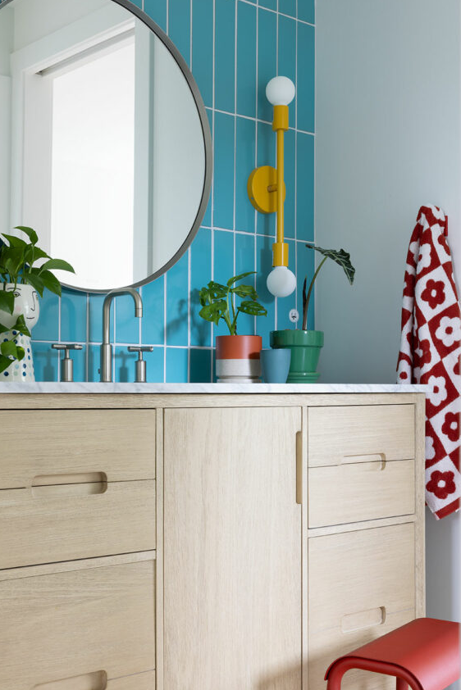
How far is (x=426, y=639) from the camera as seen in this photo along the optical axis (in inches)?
67.0

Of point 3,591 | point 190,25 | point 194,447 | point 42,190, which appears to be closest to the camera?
point 3,591

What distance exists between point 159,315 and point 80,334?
257 millimetres

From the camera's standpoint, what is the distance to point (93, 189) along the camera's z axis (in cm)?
210

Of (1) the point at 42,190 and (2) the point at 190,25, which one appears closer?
(1) the point at 42,190

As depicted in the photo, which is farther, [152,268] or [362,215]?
[362,215]

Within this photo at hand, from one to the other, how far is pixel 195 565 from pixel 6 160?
1.04m

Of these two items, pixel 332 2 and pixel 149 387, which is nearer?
pixel 149 387

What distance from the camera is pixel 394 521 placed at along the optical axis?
2074 millimetres

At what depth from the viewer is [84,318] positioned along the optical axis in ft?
6.82

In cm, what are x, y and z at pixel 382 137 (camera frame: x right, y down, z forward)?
(46, -63, 256)

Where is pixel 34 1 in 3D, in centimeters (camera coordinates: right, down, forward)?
(-47, -83, 201)

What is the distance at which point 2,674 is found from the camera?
4.43 ft

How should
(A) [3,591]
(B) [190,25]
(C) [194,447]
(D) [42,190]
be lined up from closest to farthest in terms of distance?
1. (A) [3,591]
2. (C) [194,447]
3. (D) [42,190]
4. (B) [190,25]

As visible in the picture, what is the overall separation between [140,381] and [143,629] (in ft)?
2.20

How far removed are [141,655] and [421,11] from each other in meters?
1.97

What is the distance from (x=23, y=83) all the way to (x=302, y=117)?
1.03 meters

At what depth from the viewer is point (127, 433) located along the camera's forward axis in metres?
1.55

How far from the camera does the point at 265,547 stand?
1.77m

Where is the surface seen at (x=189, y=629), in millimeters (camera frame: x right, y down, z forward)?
(-83, 569, 1624)

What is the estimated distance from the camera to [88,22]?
2.12 m

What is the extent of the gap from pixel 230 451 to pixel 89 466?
342mm

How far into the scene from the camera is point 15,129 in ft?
6.47
